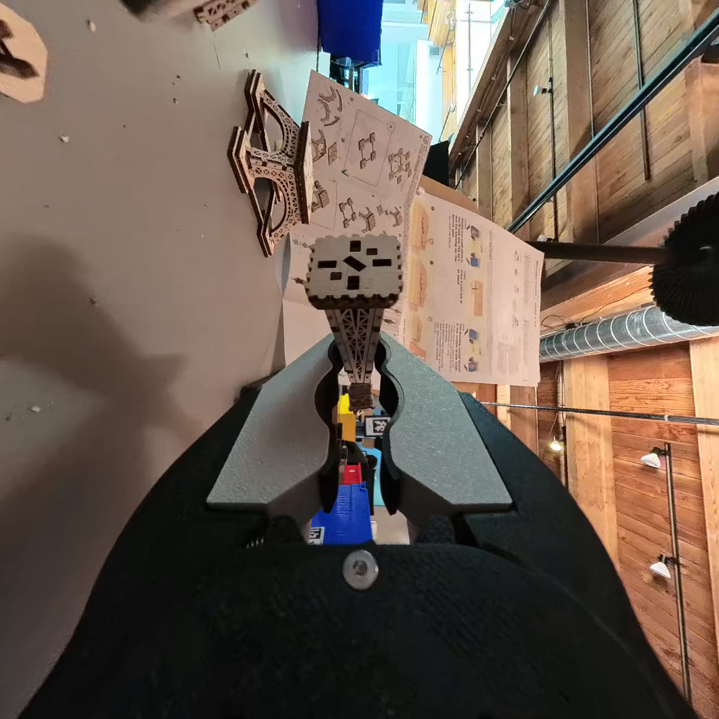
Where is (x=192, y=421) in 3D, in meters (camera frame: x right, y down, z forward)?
(-0.077, 0.029, 0.139)

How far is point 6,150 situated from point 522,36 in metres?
6.959

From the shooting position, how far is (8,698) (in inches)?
2.60

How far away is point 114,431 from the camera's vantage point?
9.4cm

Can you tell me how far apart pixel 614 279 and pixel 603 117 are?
89.97 inches

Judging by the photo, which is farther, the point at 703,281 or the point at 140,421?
the point at 703,281

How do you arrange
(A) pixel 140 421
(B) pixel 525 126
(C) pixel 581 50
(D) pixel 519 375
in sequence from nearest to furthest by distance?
(A) pixel 140 421 → (D) pixel 519 375 → (C) pixel 581 50 → (B) pixel 525 126

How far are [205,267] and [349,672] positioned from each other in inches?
6.13

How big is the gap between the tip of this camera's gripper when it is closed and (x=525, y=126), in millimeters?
6482

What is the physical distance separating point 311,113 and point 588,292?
316.8 cm

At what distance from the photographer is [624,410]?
2938mm

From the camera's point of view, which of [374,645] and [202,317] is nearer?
[374,645]

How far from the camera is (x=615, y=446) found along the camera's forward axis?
3.024 metres

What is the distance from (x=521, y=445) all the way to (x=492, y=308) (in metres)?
0.504

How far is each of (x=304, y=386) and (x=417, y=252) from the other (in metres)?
0.405

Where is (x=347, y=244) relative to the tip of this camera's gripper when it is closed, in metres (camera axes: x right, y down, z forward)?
(-0.004, -0.021, -0.058)

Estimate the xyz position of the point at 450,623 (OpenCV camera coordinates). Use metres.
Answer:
(0.013, 0.038, 0.044)

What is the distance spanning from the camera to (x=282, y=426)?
0.266 feet

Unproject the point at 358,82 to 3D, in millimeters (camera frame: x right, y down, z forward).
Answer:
(-7, -3592, 3907)

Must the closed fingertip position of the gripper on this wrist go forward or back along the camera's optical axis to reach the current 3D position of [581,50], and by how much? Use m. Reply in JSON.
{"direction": "forward", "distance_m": 3.376}

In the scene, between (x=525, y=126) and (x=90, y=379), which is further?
(x=525, y=126)

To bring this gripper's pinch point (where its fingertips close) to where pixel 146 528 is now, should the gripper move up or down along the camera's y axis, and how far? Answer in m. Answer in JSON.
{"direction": "down", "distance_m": 0.047}

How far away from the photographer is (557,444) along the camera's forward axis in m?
3.627

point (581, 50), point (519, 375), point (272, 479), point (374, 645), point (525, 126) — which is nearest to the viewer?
point (374, 645)

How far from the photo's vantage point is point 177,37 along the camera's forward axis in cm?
11.9

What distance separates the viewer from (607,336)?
2.202 metres

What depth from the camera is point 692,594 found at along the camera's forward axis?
231.2 centimetres
